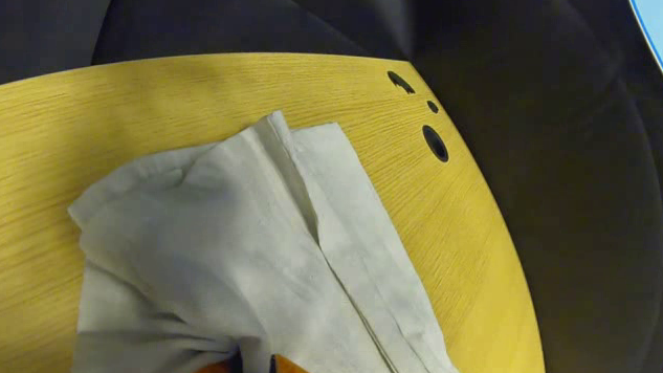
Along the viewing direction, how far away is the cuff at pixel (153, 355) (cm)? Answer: 9.8 cm or so.
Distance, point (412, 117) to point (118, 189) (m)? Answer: Close to 0.344 m.
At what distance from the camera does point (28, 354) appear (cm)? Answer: 6.8 cm.
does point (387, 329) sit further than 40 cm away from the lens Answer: No.
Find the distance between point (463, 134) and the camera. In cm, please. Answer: 49.4 cm or so.
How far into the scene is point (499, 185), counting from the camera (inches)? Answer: It's 18.9 in away.
